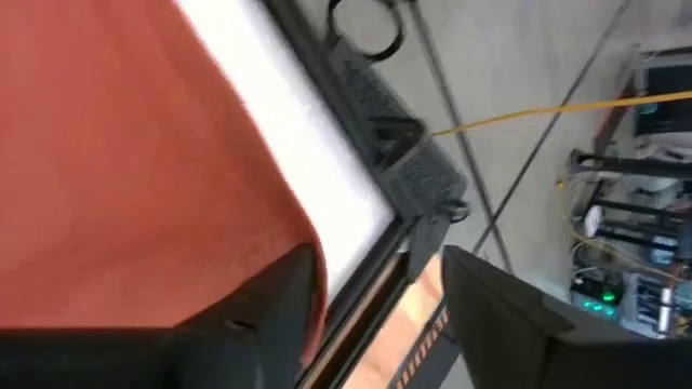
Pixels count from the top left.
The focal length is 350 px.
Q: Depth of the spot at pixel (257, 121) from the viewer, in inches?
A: It's 12 in away.
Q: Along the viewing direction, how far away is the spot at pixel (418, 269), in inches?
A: 17 in, roughly.
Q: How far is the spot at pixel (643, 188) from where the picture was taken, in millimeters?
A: The spot at pixel (643, 188) sits about 3427 mm away.
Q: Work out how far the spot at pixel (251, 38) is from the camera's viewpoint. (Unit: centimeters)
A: Roughly 28 cm from the viewpoint.
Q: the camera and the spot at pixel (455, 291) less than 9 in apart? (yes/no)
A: Yes
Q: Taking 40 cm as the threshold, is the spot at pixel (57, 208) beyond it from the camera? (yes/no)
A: No
